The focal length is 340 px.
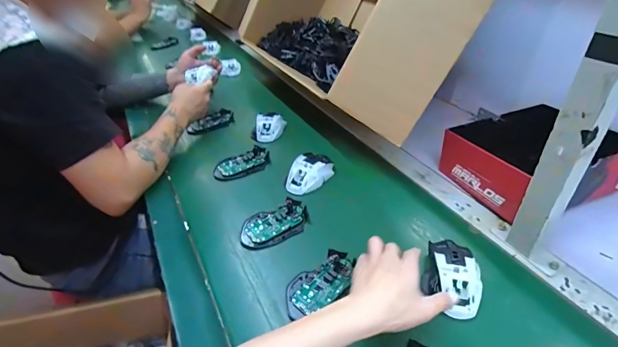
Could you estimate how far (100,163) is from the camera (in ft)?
1.848

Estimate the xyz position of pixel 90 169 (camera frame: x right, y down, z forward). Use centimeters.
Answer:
(-35.0, -0.6, 55.3)

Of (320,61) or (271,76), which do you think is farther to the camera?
(271,76)

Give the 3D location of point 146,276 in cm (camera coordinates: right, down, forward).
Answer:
(-37.3, 23.7, 79.2)

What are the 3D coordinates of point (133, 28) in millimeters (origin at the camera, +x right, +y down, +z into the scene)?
(-723, -598, 1422)

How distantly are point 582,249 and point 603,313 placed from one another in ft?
0.335

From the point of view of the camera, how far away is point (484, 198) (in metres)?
0.586

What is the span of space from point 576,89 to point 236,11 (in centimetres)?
137.7

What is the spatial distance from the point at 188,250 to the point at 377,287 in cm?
31.4

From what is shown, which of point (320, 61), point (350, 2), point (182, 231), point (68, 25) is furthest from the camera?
point (350, 2)

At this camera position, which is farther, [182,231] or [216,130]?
[216,130]

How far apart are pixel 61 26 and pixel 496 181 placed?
33.93 inches

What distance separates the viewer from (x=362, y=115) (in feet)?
2.090

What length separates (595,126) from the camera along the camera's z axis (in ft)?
1.196

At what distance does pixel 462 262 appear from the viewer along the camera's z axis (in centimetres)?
45.7

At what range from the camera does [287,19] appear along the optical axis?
1.045m

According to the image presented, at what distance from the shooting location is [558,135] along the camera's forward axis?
39.9 centimetres

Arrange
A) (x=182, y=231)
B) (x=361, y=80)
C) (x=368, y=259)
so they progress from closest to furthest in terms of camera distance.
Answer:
(x=368, y=259) < (x=182, y=231) < (x=361, y=80)

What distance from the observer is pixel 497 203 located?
1.807 ft

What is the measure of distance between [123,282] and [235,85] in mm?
691

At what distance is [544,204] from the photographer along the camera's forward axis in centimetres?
44.3

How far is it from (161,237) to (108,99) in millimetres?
518

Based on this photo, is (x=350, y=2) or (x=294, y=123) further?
(x=350, y=2)
